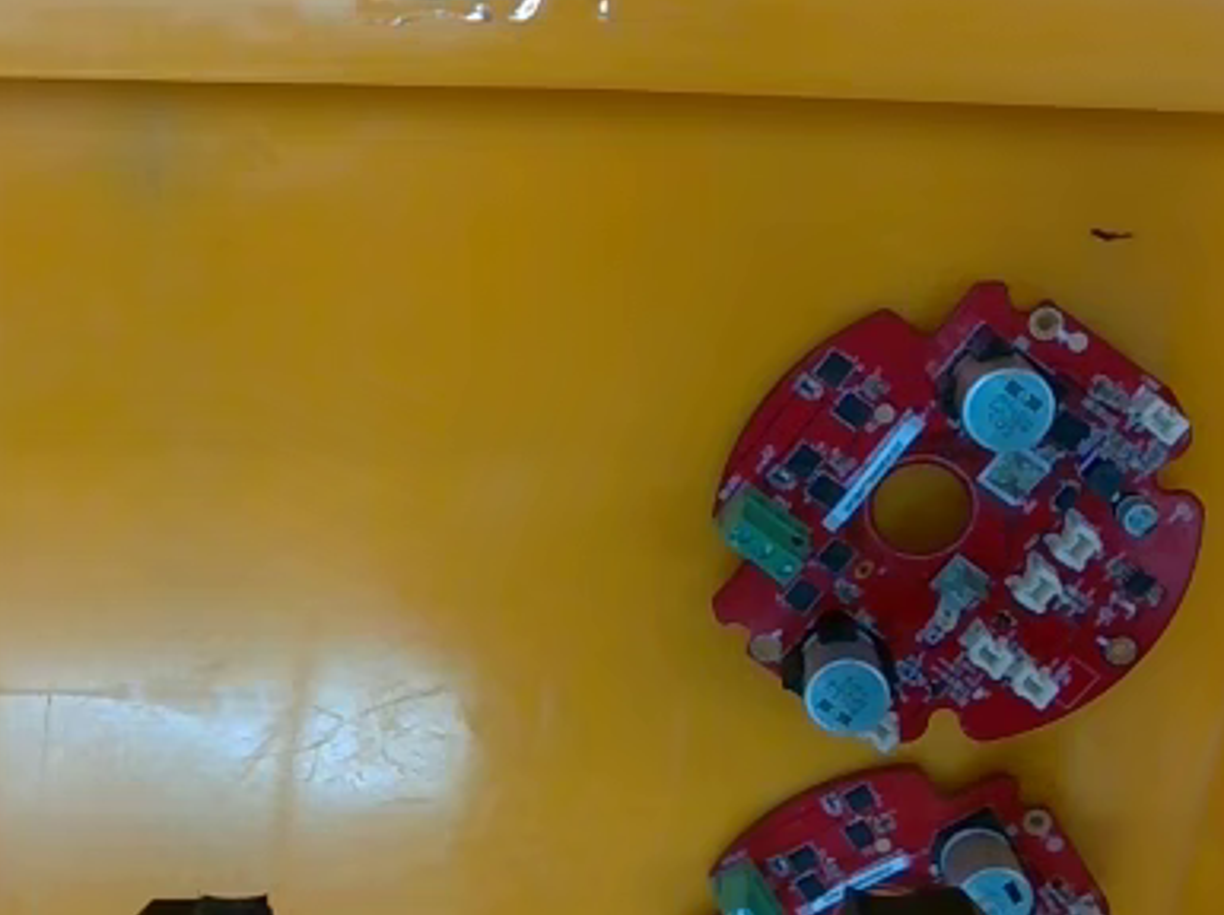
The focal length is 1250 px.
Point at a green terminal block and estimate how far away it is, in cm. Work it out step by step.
Pixel: (755, 525)
Edges: (724, 505), (801, 560)
Size in the image = sqrt((801 - 724)^2 + (560 - 505)^2) = 95 px
Real size: about 1.8 cm
Depth = focal length * real size / size in the image = 1250 * 1.8 / 95 = 23.7 cm
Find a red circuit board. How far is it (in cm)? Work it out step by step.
Pixel: (1107, 443)
Edges: (777, 388), (1140, 656)
Size in the image = sqrt((1140 - 777)^2 + (656 - 388)^2) = 451 px
Real size: about 9.0 cm
Depth = focal length * real size / size in the image = 1250 * 9.0 / 451 = 24.9 cm
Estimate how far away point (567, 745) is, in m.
0.269
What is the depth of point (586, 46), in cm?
15.4
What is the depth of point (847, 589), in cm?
24.7
